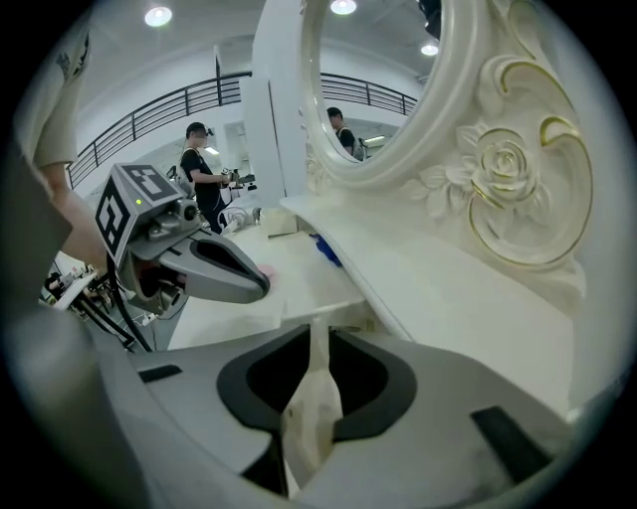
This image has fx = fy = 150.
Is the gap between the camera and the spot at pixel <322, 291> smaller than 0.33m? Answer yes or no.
Yes
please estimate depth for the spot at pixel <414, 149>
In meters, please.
0.14
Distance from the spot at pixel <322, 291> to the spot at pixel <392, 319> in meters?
0.16
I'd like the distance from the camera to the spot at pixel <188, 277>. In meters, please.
0.11
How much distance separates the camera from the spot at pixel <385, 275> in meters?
0.12
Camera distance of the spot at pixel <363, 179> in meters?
0.25
